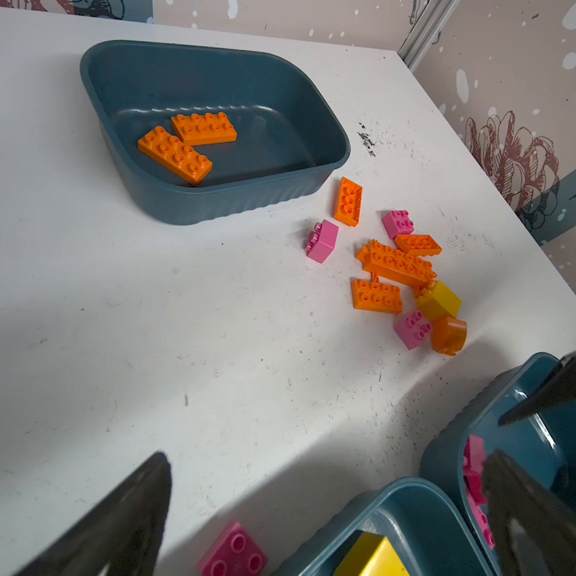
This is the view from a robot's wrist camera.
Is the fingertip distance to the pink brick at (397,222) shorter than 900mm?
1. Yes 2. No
1
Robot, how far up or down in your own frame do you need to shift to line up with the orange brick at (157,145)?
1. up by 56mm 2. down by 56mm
1
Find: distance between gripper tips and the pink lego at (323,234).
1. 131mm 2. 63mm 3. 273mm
3
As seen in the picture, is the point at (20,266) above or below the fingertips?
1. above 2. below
1
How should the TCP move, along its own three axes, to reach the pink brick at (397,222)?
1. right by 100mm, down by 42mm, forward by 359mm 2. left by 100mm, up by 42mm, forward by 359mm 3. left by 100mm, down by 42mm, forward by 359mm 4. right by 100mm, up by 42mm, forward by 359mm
1
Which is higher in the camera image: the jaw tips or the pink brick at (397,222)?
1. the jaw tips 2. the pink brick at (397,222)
2
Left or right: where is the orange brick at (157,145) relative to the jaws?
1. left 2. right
1
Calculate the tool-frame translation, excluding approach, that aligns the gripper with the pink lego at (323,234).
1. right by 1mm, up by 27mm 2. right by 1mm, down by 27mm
2
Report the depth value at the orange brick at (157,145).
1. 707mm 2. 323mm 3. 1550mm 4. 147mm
2
